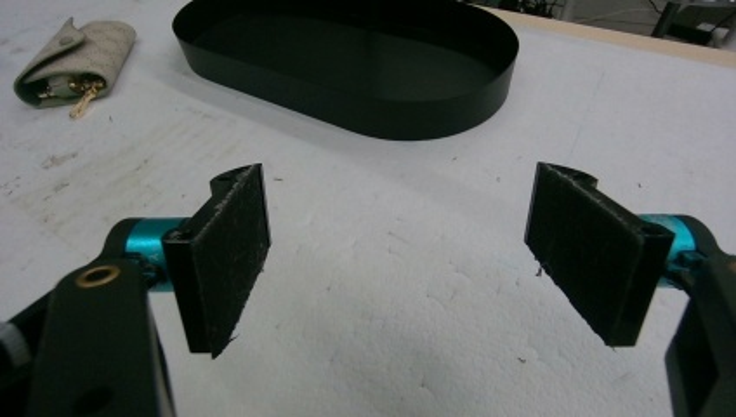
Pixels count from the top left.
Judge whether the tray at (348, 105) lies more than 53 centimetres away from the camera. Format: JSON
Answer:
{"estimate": false}
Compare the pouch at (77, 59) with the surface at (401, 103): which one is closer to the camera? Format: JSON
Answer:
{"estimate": "surface at (401, 103)"}
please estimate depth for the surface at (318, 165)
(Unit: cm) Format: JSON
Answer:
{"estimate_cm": 23.3}
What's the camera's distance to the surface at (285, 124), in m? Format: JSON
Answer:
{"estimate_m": 0.264}
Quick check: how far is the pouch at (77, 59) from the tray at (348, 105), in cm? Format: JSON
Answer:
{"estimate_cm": 22.7}
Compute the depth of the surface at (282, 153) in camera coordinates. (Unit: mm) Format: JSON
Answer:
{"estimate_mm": 243}
